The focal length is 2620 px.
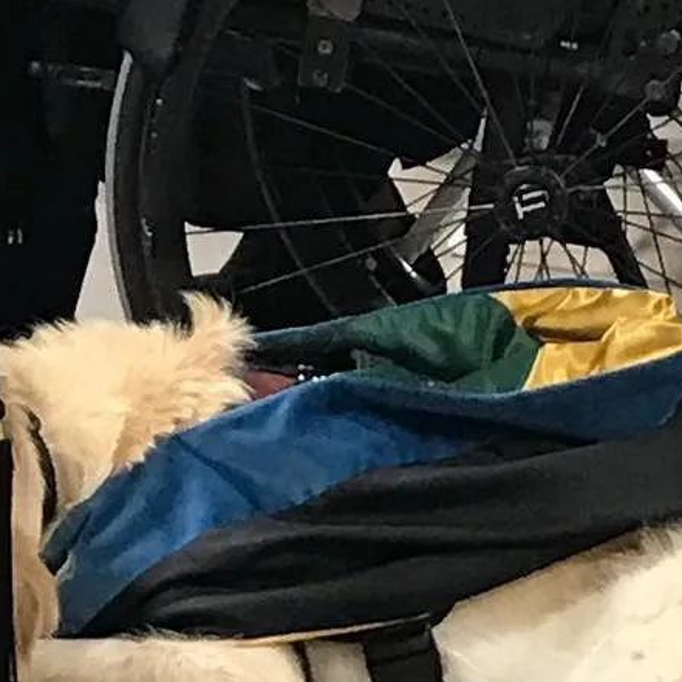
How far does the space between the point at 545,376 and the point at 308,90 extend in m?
0.48

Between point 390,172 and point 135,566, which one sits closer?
point 135,566

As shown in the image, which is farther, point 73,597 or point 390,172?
point 390,172

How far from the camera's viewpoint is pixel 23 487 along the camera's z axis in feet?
7.34

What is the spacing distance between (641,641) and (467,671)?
17 cm

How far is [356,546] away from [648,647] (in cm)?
26

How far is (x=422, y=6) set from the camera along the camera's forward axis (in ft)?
8.21

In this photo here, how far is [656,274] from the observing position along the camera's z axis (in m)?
2.98

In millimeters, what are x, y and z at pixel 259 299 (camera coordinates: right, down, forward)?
(-88, -45, 2800)

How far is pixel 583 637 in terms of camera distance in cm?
223

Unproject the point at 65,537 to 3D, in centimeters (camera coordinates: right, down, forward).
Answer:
(-24, 17, 229)

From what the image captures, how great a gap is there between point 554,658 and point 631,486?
0.53ft

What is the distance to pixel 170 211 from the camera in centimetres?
257

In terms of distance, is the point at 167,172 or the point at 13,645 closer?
the point at 13,645

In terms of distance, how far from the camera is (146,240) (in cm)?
259

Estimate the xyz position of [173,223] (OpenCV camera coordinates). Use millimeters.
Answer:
(-165, -116, 2579)

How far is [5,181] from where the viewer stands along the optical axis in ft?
9.35

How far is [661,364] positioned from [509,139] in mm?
306

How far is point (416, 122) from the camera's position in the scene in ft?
8.56

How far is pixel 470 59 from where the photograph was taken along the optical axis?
2487 millimetres

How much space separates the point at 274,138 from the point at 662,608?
75 cm
